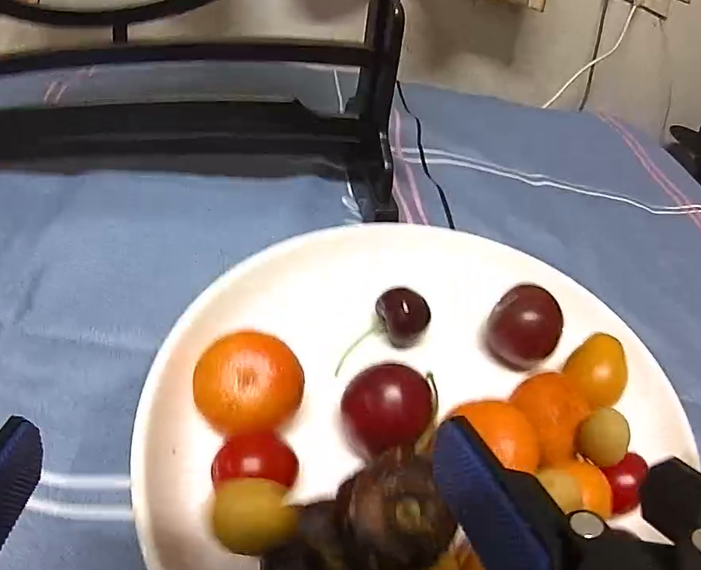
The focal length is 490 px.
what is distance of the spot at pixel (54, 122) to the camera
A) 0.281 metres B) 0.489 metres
A)

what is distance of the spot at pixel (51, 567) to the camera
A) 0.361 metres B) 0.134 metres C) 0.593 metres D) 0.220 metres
B)

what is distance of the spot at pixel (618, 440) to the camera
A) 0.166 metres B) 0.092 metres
A)

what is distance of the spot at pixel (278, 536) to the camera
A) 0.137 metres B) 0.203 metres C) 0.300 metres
A)

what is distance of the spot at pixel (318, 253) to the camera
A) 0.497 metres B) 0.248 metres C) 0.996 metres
B)

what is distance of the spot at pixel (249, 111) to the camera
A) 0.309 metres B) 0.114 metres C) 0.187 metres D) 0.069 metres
A)

